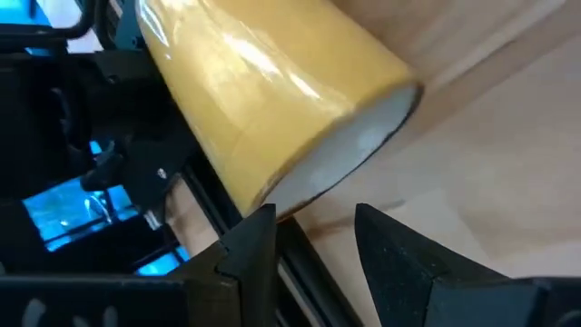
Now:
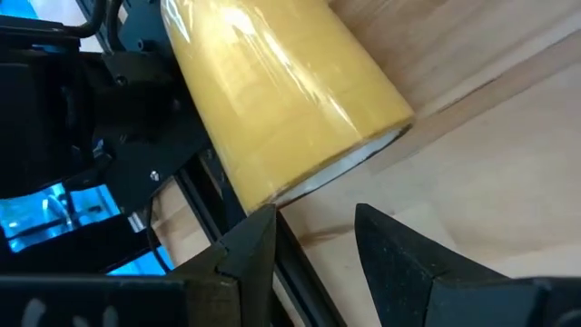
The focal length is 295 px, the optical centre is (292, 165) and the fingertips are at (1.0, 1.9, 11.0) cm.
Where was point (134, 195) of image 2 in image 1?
[147, 193]
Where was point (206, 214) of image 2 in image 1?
[213, 210]
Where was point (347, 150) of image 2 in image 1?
[330, 129]
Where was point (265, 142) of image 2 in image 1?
[244, 132]
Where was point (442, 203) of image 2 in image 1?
[456, 189]
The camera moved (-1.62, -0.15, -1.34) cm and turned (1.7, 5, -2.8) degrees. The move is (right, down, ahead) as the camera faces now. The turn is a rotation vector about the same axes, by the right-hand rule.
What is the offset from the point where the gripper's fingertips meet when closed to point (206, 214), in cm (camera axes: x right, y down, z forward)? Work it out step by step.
In image 1: (213, 210)
Lens distortion: small
Without the rotation = (213, 210) rotated by (-1.7, -5, 2.8) degrees = (182, 216)
Disparity in x = 182 - 206 = -24 px
Pixels from centre = 182 - 292 = -110 px
Depth = (focal length · move right - pixels from centre · move ahead) / disparity = (295 · (-1.62) - (-110) · (-1.34)) / (-24) = (-477.9 - 147.4) / (-24) = -625.3 / (-24) = 26.1 cm
Right of the camera = (x - centre x) · depth / focal length = (206 - 292) · 26.1 / 295 = -7.6 cm
Down from the camera = (y - centre y) · depth / focal length = (214 - 165) · 26.1 / 295 = 4.3 cm
Offset = (right, down, depth) - fingertips = (-7.6, 4.3, 26.1) - (1.0, 1.9, 11.0) = (-8.6, 2.4, 15.1) cm
Is that point where the fingertips would close? no
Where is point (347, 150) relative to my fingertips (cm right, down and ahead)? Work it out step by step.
In image 1: (330, 129)
Lens distortion: small
Without the rotation = (330, 129) rotated by (-1.7, -5, 2.8) degrees = (305, 139)
Disparity in x = 305 - 347 = -42 px
Pixels from centre = 305 - 292 = 13 px
Depth = (focal length · move right - pixels from centre · move ahead) / disparity = (295 · (-1.62) - 13 · (-1.34)) / (-42) = (-477.9 - (-17.42)) / (-42) = -460.48 / (-42) = 11.0 cm
Right of the camera = (x - centre x) · depth / focal length = (347 - 292) · 11.0 / 295 = 2.1 cm
Down from the camera = (y - centre y) · depth / focal length = (150 - 165) · 11.0 / 295 = -0.6 cm
Offset = (right, down, depth) - fingertips = (2.1, -0.6, 11.0) - (1.0, 1.9, 11.0) = (1.1, -2.5, 0.0) cm
Is that point where the fingertips would close? no
